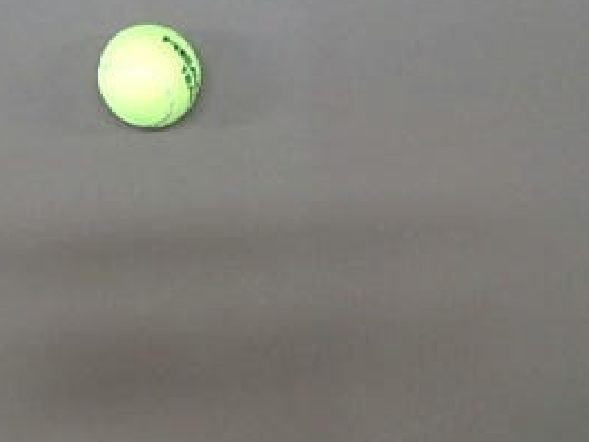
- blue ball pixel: not in view
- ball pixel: (150, 79)
